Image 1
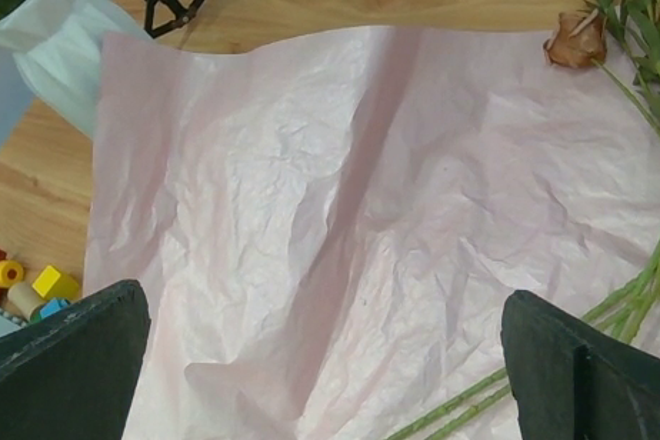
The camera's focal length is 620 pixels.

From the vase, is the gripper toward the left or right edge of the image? right
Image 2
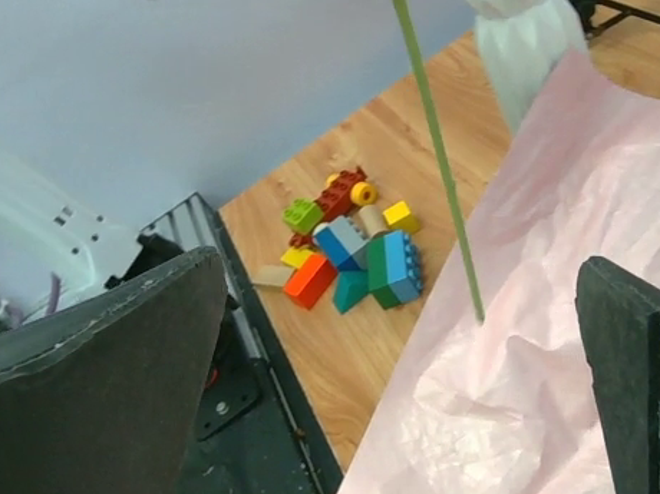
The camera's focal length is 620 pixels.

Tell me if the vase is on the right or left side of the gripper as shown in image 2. right
